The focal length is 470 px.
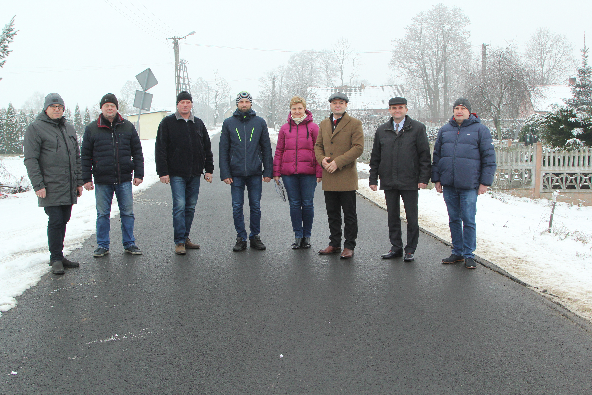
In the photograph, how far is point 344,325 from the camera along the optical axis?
368 cm

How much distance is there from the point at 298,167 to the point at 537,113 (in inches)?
600

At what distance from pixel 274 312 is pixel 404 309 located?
1117 mm

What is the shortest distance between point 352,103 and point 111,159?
64.2 metres

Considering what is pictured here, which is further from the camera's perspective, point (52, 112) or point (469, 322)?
point (52, 112)

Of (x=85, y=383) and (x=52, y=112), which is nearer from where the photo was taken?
(x=85, y=383)

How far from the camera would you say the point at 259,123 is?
20.5ft

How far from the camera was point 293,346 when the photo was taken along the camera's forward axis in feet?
10.9

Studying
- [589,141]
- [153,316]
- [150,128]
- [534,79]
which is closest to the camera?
[153,316]

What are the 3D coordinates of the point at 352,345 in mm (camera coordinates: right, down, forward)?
(398, 1049, 3330)

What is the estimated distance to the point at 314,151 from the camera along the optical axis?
19.8 ft

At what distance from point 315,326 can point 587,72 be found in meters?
16.2

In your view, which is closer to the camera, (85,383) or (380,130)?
(85,383)

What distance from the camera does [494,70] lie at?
91.2 ft

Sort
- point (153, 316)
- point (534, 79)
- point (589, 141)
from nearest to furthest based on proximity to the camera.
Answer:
point (153, 316) < point (589, 141) < point (534, 79)

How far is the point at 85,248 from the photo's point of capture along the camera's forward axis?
6.09 m

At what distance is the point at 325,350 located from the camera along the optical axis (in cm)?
325

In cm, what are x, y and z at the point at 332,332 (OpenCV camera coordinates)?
(27, 102, 354)

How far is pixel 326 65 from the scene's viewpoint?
259ft

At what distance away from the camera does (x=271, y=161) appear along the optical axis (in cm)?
636

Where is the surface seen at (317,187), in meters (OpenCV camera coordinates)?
(0.60, -0.27, 13.09)

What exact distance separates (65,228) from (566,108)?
14465 millimetres

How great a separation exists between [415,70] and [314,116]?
14.5 meters
